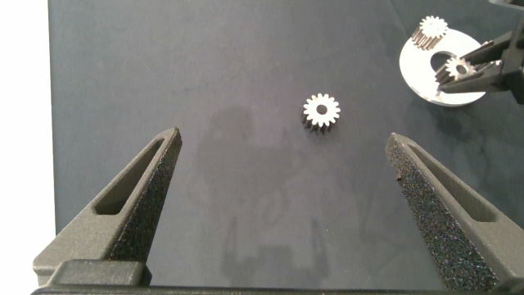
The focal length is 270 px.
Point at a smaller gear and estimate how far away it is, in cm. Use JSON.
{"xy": [321, 111], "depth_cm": 38.7}
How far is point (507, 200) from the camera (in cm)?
35.9
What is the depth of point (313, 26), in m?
0.45
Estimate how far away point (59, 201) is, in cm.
36.6
